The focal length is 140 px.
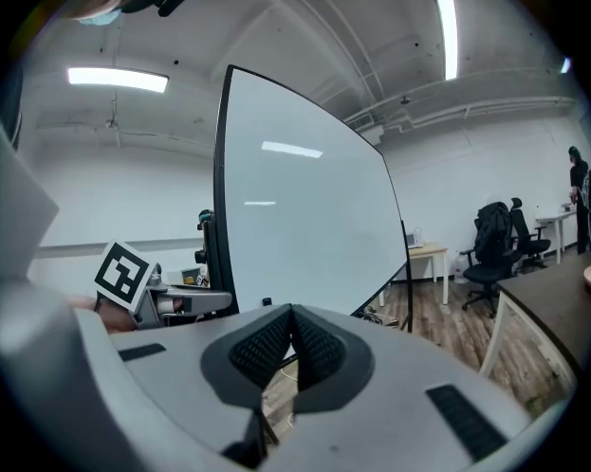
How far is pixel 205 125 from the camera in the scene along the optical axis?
190.5 centimetres

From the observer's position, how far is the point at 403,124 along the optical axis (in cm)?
186.8

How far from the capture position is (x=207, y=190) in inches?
97.11

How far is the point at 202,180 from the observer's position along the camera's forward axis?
2.402 m

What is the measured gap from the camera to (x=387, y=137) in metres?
2.396

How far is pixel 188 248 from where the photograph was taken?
215.7cm

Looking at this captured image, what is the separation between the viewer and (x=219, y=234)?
23.4 centimetres

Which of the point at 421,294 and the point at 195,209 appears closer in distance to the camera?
the point at 421,294

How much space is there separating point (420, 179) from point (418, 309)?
7.540 ft

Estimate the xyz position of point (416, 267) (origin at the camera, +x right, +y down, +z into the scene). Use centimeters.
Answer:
(235.1, 62.1, 225.0)

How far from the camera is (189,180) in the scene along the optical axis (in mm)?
2215

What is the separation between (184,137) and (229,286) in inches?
116.36

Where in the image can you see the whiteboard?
(302, 208)

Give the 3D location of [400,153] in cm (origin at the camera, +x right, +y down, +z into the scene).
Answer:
(215.5, -169.0, 228.0)

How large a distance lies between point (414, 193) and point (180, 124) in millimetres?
4446

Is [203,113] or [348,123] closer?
[203,113]

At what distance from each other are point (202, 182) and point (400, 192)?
3.914 m
